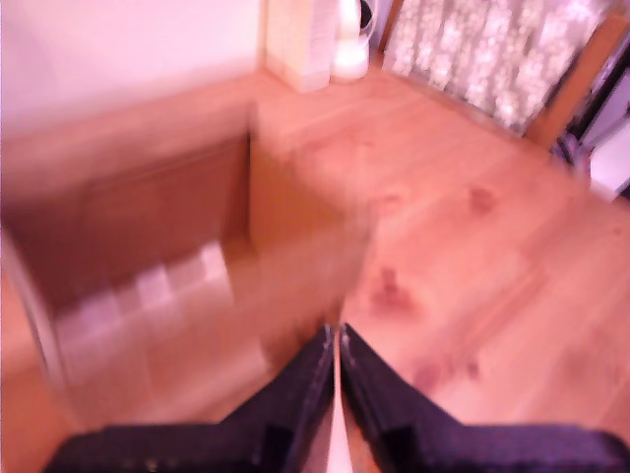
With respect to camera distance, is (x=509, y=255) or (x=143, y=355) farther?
(x=509, y=255)

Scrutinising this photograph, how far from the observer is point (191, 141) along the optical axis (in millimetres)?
253

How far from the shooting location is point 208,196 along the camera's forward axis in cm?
28.3

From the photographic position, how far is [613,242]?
48.4 cm

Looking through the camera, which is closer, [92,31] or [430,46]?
[92,31]

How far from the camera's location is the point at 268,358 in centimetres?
31.9

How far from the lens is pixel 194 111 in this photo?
0.551m

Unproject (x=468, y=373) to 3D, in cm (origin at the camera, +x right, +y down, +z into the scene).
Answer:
(11.9, 10.6, 35.4)

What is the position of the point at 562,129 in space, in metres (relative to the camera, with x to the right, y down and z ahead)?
(0.335, -0.152, 0.611)

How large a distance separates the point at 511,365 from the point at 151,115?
1.535 feet

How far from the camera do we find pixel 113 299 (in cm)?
30.8

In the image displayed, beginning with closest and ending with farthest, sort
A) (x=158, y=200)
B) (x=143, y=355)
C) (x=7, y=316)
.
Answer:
(x=143, y=355), (x=158, y=200), (x=7, y=316)

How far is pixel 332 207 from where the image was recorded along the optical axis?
0.781 feet

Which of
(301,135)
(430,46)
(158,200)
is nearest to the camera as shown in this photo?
(158,200)

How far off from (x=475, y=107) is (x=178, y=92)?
1.364 ft

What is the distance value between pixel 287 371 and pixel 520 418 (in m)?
0.303

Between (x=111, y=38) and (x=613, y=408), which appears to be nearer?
(x=613, y=408)

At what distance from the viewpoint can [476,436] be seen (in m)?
0.054

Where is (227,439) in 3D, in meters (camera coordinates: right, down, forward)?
(-0.011, 0.024, 0.055)

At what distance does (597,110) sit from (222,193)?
102.6 centimetres

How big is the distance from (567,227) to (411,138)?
0.210 m

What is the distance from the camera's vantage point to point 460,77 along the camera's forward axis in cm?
66.4

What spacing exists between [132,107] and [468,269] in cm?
42.9
